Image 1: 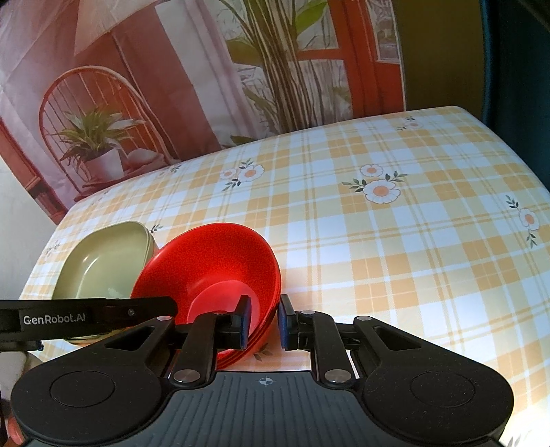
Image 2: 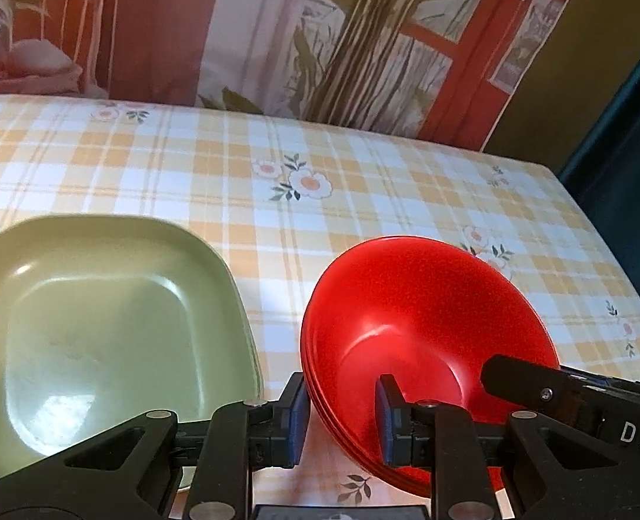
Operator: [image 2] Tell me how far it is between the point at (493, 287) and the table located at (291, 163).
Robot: 24.6 cm
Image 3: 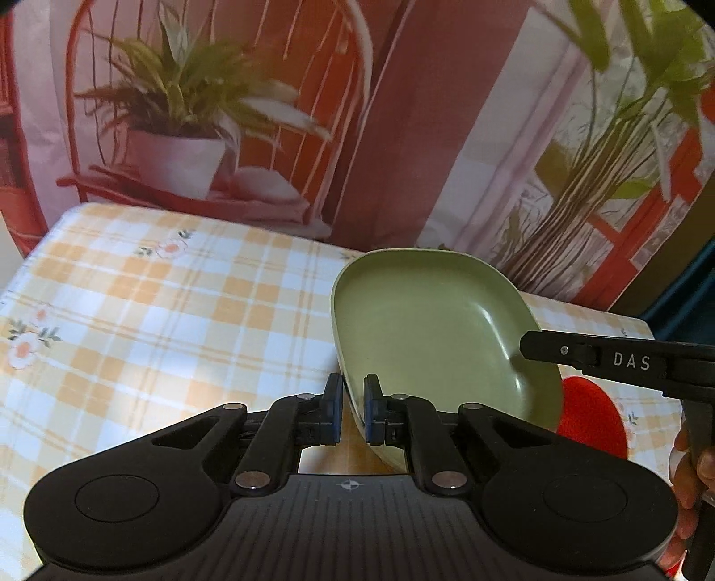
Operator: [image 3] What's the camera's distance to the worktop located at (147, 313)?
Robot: 24.5 cm
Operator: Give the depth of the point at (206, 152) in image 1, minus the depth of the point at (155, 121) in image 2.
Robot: 16.9 cm
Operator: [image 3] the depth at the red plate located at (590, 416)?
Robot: 24.8 cm
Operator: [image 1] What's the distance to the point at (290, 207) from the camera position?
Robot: 28.2 cm
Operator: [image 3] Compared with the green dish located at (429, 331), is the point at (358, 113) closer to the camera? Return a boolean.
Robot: False
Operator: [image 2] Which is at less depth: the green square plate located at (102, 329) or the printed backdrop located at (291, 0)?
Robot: The green square plate
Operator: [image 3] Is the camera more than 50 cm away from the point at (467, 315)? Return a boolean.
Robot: False
